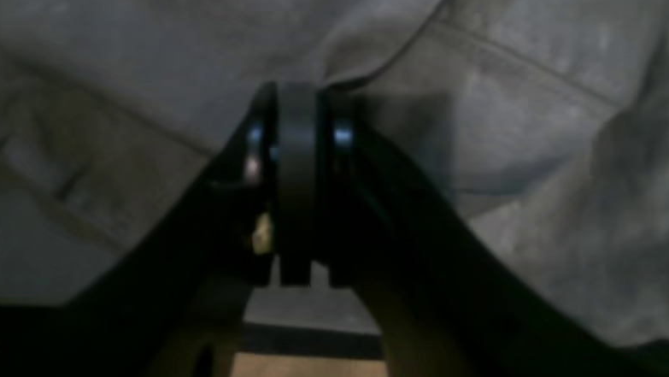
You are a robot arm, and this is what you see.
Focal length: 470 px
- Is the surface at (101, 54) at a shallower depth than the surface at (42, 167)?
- yep
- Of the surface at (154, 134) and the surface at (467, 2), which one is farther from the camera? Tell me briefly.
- The surface at (154, 134) is more distant.
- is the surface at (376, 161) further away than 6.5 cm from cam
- yep
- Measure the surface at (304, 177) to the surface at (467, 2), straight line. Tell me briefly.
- Roughly 7 cm in a straight line.
